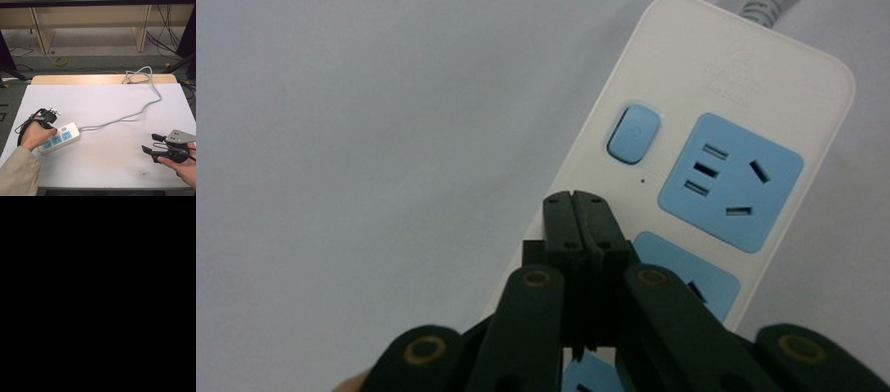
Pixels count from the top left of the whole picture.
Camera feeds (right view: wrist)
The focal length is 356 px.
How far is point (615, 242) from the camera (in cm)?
7.6
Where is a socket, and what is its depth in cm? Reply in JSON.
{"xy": [729, 181], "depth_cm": 10.9}
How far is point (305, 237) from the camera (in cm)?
15.3
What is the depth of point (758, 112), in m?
0.110
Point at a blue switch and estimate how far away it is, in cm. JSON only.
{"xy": [634, 133], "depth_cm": 11.2}
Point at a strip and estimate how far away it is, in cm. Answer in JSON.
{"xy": [722, 84], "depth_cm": 11.1}
